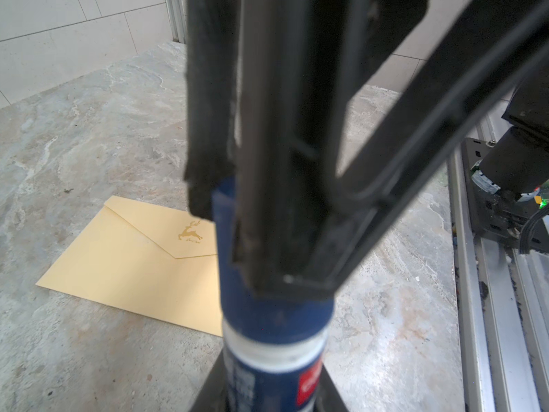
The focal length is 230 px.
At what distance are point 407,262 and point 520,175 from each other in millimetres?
179

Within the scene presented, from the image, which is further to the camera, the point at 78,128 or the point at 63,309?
the point at 78,128

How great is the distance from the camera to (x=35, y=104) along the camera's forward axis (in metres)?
0.399

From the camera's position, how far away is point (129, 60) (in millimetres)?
555

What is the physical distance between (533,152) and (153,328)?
16.62 inches

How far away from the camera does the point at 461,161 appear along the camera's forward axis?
0.363m

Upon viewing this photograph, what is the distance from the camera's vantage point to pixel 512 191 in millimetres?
297

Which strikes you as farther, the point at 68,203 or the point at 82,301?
the point at 68,203

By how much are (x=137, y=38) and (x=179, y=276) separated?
665 millimetres

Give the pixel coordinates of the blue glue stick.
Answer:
[274, 321]

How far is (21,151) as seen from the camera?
0.316 meters

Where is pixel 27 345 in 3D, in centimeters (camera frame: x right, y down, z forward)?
(-19.4, 10.2, 16.6)

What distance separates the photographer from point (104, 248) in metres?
0.222

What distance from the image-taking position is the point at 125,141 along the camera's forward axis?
1.136ft

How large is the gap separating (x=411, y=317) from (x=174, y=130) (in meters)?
0.391

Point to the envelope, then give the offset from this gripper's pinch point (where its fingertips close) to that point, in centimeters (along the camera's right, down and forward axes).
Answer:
(131, 264), offset (-13.4, -0.3, 12.4)

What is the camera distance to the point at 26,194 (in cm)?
26.6

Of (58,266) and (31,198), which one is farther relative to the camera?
(31,198)

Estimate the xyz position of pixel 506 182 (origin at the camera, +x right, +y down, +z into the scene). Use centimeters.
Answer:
(28.4, -2.6, 29.8)
